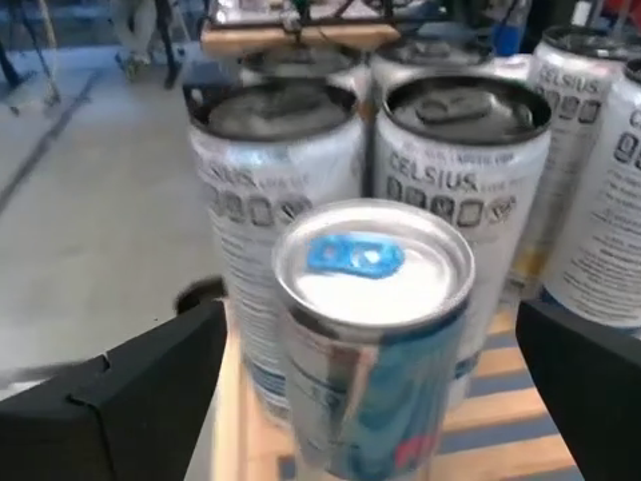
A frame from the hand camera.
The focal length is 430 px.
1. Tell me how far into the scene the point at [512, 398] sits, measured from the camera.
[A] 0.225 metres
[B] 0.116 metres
[A]
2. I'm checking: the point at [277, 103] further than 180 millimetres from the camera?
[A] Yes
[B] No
[B]
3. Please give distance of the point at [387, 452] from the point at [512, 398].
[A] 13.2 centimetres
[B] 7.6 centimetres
[A]
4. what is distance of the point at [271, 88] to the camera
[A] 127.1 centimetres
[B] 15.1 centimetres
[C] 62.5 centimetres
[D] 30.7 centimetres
[B]
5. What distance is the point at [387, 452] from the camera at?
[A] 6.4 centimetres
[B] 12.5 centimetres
[B]
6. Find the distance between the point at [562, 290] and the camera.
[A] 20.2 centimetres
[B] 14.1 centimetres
[A]
